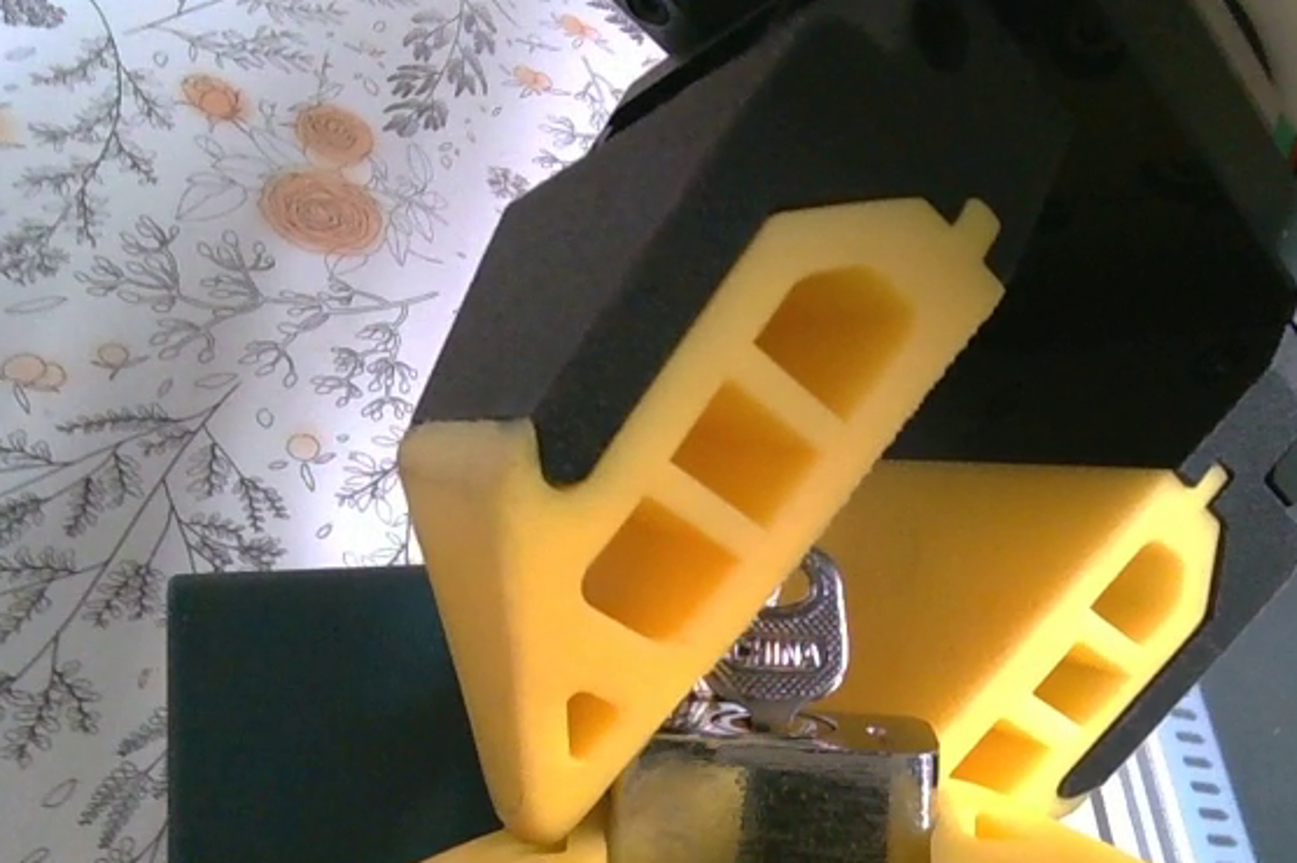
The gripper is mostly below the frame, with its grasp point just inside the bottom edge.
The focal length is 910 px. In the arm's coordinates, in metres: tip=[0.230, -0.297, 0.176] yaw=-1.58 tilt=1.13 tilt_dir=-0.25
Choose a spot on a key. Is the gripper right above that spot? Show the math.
Key: pixel (789, 658)
Going straight down, the gripper lands at: (760, 840)
Offset right in the image ≈ -0.005 m, ignoring height (the point only appears right of the landing spot because of the viewpoint)
Offset up in the image ≈ 0.012 m
Image right, in the arm's axes = (cos(yaw), sin(yaw)) = (cos(-1.58), sin(-1.58)) = (-0.009, -1.000)
Image up, in the arm's axes = (-sin(yaw), cos(yaw)) = (1.000, -0.009)
Move = offset right * image right + offset up * image up = -0.005 * (-0.009, -1.000) + 0.012 * (1.000, -0.009) = (0.012, 0.005) m
Goal = tip + move = (0.230, -0.297) + (0.012, 0.005) = (0.242, -0.292) m
Distance to move = sqrt(0.012^2 + 0.005^2) = 0.013 m
Lined up (within 0.02 m)? 0.013 < 0.02, so yes
